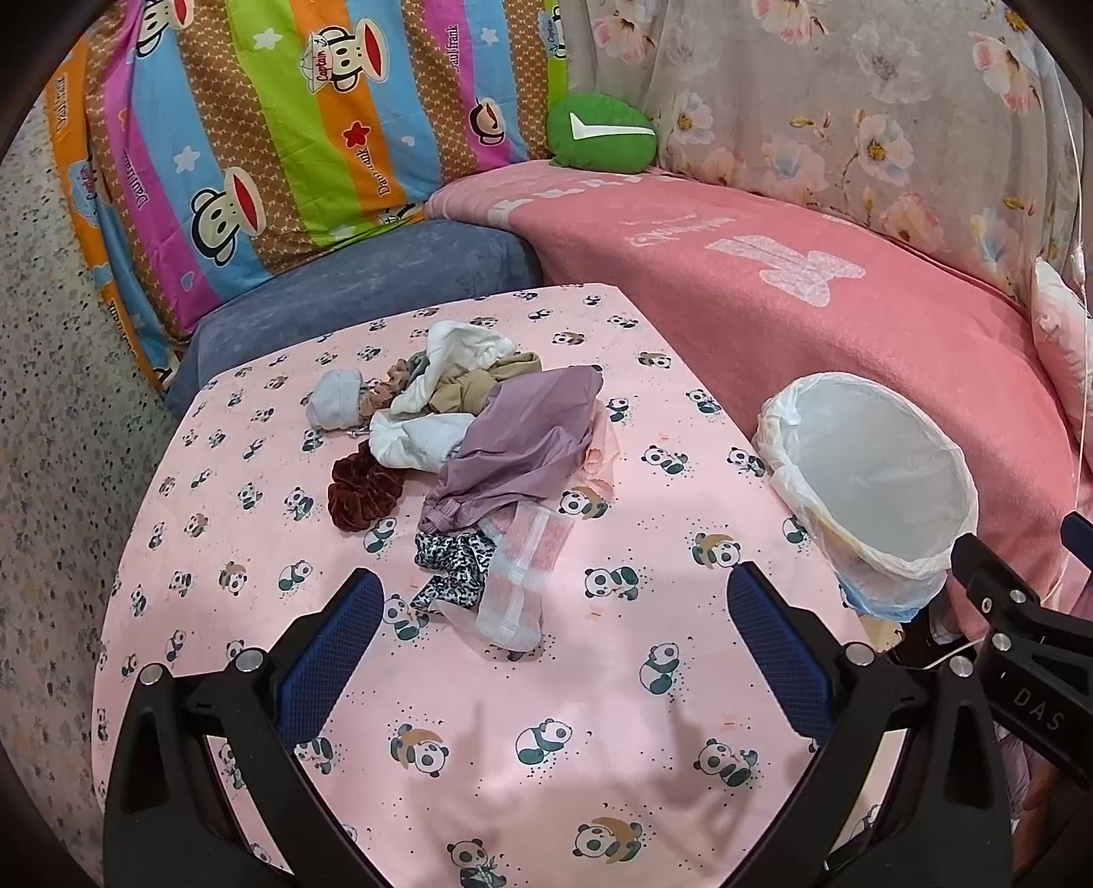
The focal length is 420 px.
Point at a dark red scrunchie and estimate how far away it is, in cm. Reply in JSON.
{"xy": [366, 491], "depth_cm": 29.3}
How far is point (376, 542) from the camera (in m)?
0.286
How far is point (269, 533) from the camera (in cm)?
29.2
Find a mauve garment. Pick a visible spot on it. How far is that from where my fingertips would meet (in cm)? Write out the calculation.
Where the fingertips would meet: at (555, 557), depth ≈ 13.1 cm
Mauve garment: at (521, 448), depth ≈ 26.4 cm
Forward = object depth − fingertip depth = 26.4 − 13.1 = 13.3 cm
Right of the fingertips ≈ -2.1 cm
Down from the fingertips ≈ -3.5 cm
Straight-line distance = √(forward² + right² + down²) = √(13.3² + (-2.1)² + (-3.5)²) = 13.9 cm
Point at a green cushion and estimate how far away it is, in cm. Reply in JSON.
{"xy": [582, 124], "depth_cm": 100.4}
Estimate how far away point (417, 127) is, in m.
0.783
